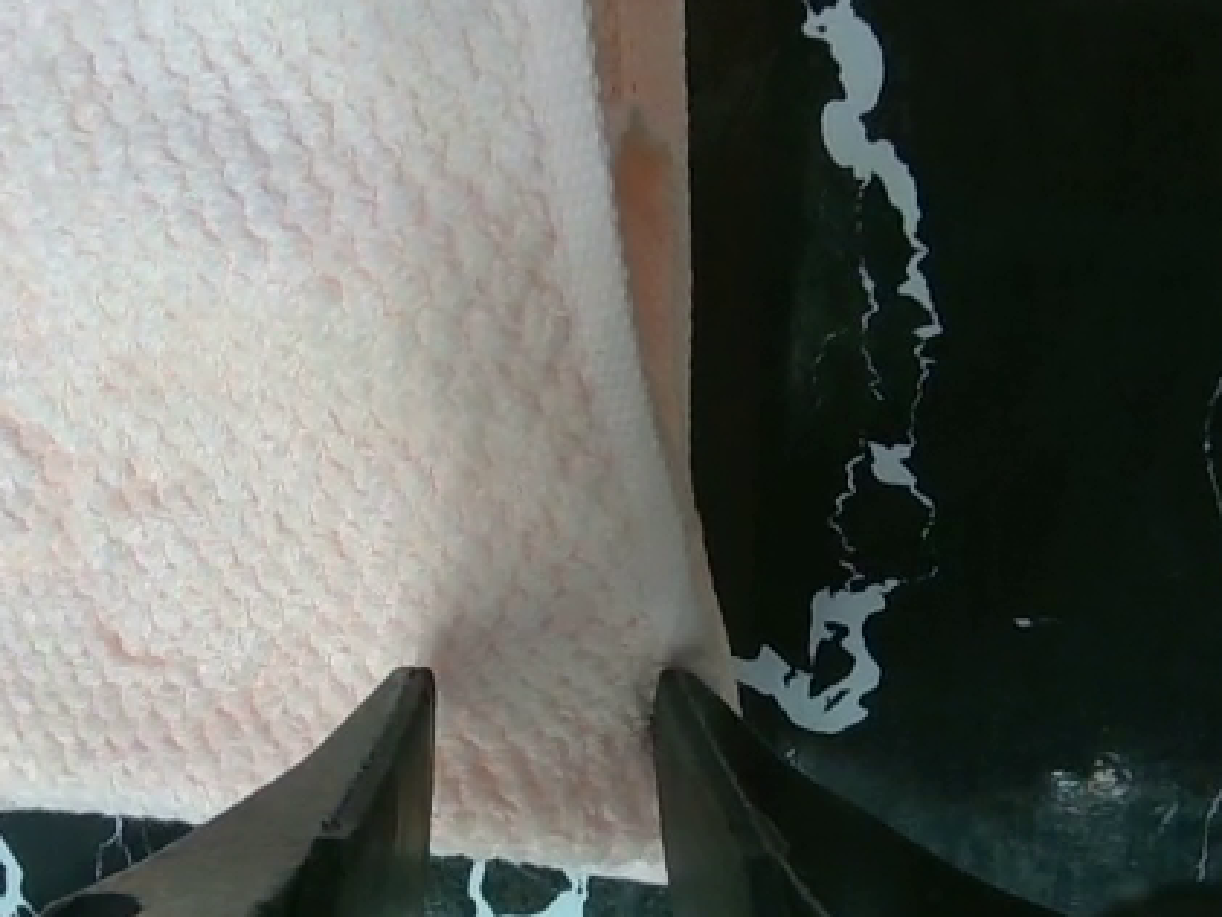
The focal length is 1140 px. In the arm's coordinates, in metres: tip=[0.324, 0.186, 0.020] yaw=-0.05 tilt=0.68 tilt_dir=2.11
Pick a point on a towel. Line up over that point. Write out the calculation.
Towel: at (155, 251)
Going straight down, the gripper lands at: (543, 700)
Gap right in the picture ≈ -0.055 m
Gap up in the picture ≈ 0.056 m
Picture right, in the arm's axes = (cos(yaw), sin(yaw)) = (cos(-0.05), sin(-0.05)) = (0.999, -0.050)
Picture up, in the arm's axes = (-sin(yaw), cos(yaw)) = (0.050, 0.999)
Move = gap right · picture right + gap up · picture up = -0.055 · (0.999, -0.050) + 0.056 · (0.050, 0.999) = (-0.052, 0.059) m
Target = tip + move = (0.324, 0.186) + (-0.052, 0.059) = (0.272, 0.245) m
Distance to move = √((-0.052)² + 0.059²) = 0.079 m
Lined up before the move (within 0.02 m)? 0.079 ≥ 0.02, so no
